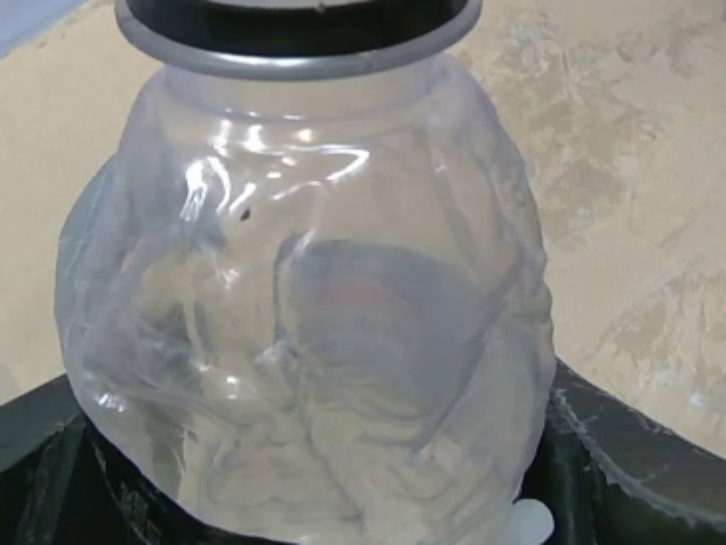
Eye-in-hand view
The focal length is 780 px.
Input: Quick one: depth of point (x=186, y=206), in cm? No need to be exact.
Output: Looks like 7 centimetres.
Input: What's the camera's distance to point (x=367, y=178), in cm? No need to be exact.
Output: Its depth is about 7 centimetres.
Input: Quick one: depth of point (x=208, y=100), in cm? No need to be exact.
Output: About 7 centimetres.
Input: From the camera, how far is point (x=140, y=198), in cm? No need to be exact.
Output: 8 centimetres from the camera.
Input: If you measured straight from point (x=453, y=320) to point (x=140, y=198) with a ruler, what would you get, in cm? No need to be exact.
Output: Around 3 centimetres, point to point.
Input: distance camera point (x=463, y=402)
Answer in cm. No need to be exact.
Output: I'd say 8 centimetres.
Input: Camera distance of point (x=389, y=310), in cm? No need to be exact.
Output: Its depth is about 7 centimetres.
